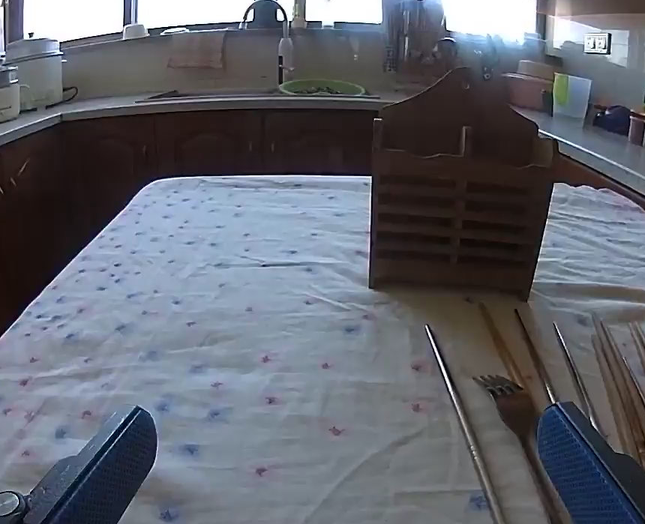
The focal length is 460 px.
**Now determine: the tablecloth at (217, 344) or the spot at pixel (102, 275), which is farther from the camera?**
the spot at pixel (102, 275)

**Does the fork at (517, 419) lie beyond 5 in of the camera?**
yep

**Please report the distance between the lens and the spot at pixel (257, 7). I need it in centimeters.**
176.2 cm

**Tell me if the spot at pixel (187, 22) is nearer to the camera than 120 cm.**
nope

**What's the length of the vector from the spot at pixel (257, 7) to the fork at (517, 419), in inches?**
77.5 in

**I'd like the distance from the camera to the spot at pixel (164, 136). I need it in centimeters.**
138.6 cm

